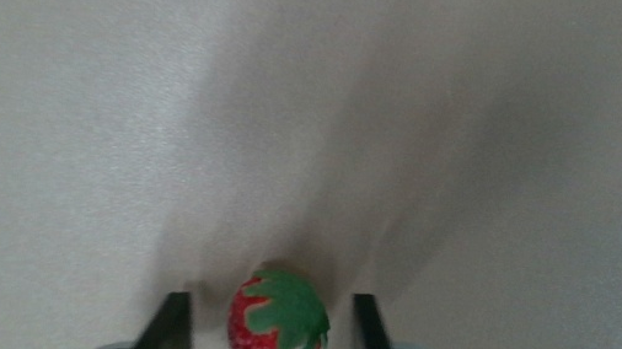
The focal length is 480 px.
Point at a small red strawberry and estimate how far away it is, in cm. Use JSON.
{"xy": [278, 322], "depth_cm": 13.6}
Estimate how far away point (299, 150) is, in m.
0.153
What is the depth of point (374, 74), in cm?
15.1
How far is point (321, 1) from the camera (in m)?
0.149
